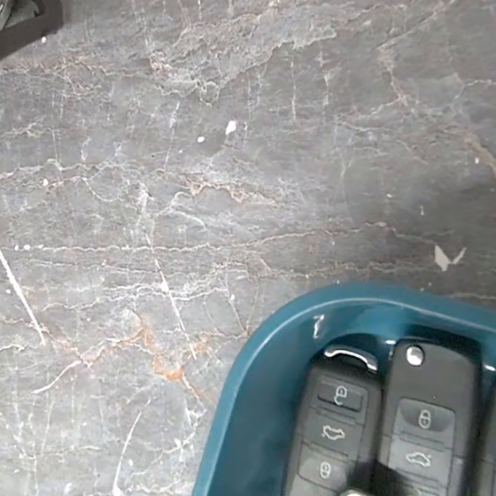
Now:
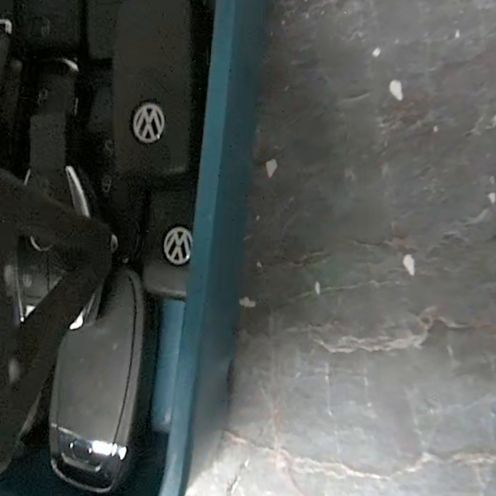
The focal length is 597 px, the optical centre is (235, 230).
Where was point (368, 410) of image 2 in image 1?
out of view
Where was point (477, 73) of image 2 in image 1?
out of view
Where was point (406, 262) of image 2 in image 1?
out of view
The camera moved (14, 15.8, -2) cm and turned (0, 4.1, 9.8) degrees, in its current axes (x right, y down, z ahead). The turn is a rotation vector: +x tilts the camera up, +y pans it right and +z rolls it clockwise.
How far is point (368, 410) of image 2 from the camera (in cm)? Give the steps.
In image 1: out of view, so can't triangulate
Estimated depth: about 20.3 cm
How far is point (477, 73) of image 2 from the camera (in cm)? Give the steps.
In image 1: out of view, so can't triangulate
Estimated depth: about 19.9 cm
